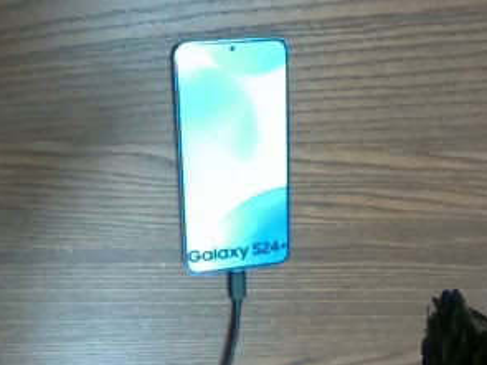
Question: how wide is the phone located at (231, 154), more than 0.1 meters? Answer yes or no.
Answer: no

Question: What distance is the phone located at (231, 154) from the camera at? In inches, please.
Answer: approximately 14.0 inches

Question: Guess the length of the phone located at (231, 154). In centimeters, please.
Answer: approximately 15.6 centimeters

